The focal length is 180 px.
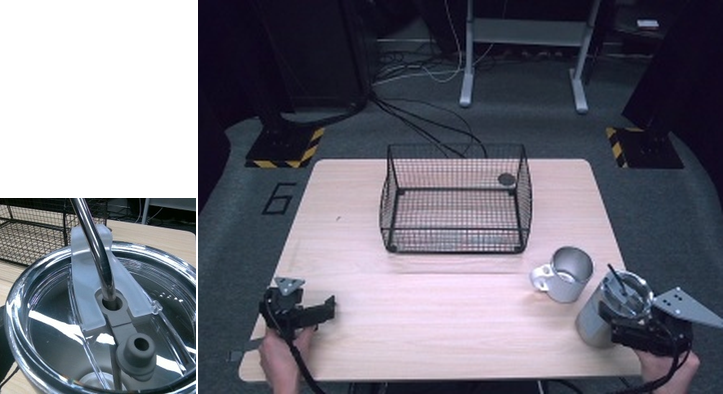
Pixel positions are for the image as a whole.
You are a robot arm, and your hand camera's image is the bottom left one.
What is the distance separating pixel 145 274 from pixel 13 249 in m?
0.409

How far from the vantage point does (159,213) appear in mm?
2113

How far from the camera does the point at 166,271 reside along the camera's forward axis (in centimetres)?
9.8

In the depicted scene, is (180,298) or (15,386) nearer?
(180,298)

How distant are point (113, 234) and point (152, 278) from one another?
0.425 metres

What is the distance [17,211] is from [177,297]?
0.700 metres

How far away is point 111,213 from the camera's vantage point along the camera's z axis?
2.279m

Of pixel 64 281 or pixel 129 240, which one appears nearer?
pixel 64 281

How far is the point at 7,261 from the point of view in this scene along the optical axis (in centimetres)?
38.5

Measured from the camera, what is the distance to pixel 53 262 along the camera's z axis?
95 millimetres

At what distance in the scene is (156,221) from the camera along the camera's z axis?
2103mm

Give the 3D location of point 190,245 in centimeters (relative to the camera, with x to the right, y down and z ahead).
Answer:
(23.6, -13.0, 45.5)

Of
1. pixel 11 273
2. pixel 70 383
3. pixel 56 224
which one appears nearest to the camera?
pixel 70 383

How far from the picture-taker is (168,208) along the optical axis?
81.59 inches

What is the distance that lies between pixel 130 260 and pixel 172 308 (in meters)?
0.038

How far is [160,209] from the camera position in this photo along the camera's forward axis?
6.691ft

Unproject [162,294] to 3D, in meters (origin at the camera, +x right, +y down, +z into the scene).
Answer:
(0.035, -0.001, 0.097)
